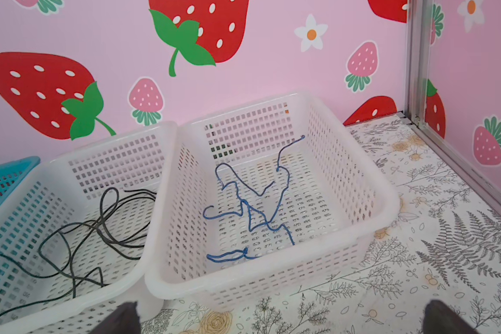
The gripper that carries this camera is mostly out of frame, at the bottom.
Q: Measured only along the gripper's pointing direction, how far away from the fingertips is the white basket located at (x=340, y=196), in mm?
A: roughly 285 millimetres
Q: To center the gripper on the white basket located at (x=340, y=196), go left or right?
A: right
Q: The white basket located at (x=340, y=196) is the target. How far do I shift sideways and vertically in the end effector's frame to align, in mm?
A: right by 88 millimetres / down by 154 millimetres
